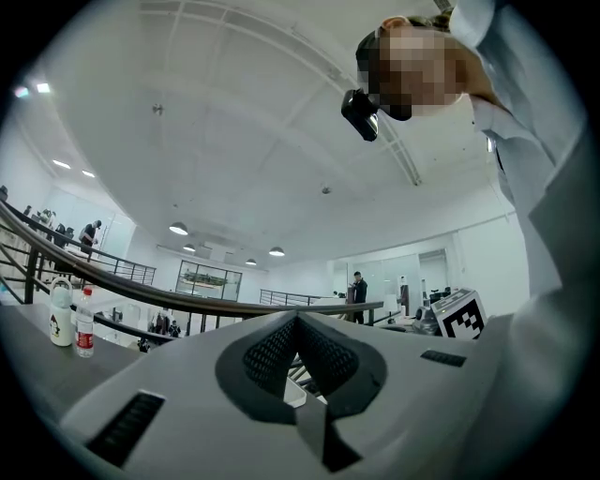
**Question:** Depth reading at pixel (255, 124)? Measure in metres.
**Answer:** 1.94

**Question:** Depth reading at pixel (262, 176)? Measure in metres.
**Answer:** 3.21

**Question:** Depth reading at pixel (374, 177)? Measure in metres.
**Answer:** 2.87

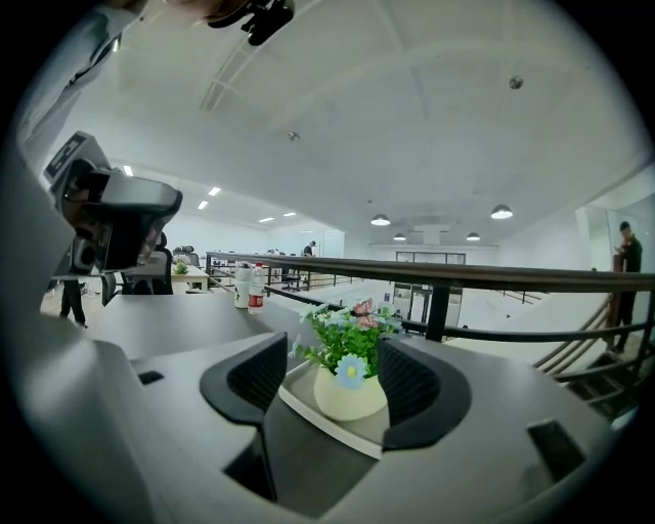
**Question:** Depth reading at pixel (254, 178)? Measure in metres.
**Answer:** 2.70

**Question:** Depth reading at pixel (438, 203)? Measure in metres.
**Answer:** 4.41

**Question:** Depth reading at pixel (188, 300)? Measure in metres.
**Answer:** 0.63

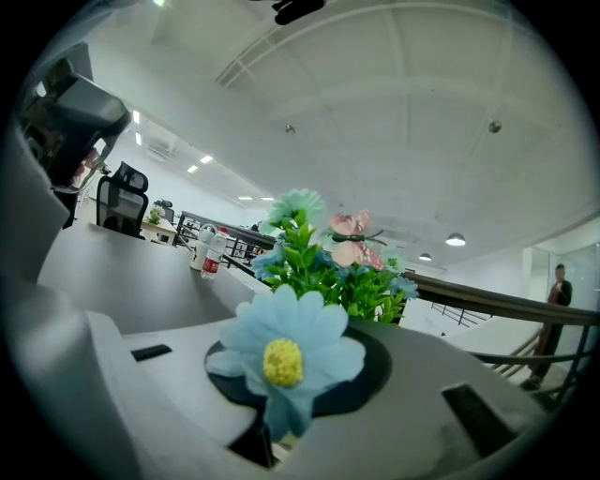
**Question:** Depth reading at pixel (236, 229)? Measure in metres.
**Answer:** 0.95

**Question:** Depth reading at pixel (331, 193)? Measure in metres.
**Answer:** 4.96

**Question:** Depth reading at pixel (274, 115)? Measure in metres.
**Answer:** 2.51

